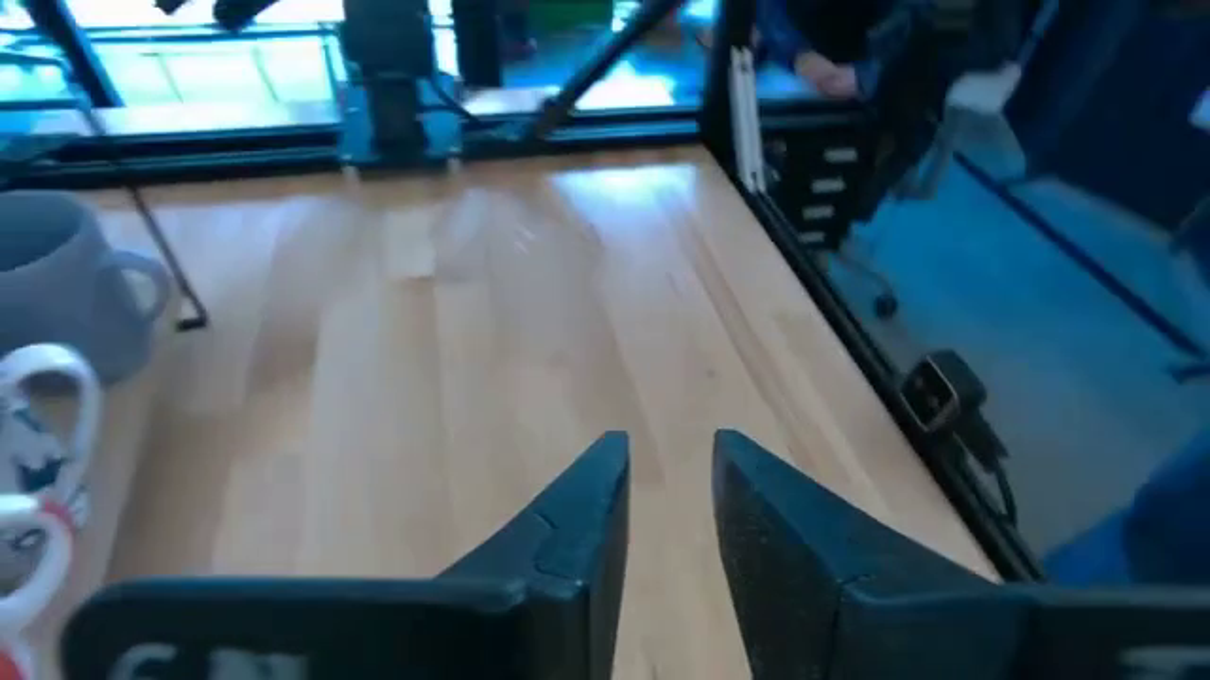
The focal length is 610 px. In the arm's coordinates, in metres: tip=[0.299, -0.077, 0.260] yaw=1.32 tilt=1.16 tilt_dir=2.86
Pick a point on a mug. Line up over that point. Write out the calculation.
Mug: pixel (69, 303)
Where the gripper would land: below the picture
Gap right in the picture: about -0.305 m
Gap up in the picture: about 0.195 m
Picture right, in the arm's axes = (cos(yaw), sin(yaw)) = (cos(1.32), sin(1.32)) = (0.248, 0.969)
Picture up, in the arm's axes = (-sin(yaw), cos(yaw)) = (-0.969, 0.248)
Move = gap right * picture right + gap up * picture up = -0.305 * (0.248, 0.969) + 0.195 * (-0.969, 0.248) = (-0.265, -0.247) m
Target = tip + move = (0.299, -0.077) + (-0.265, -0.247) = (0.034, -0.324) m
Distance to move = sqrt((-0.265)^2 + (-0.247)^2) = 0.362 m
Lined up to begin with (within 0.02 m)? 0.362 >= 0.02, so no
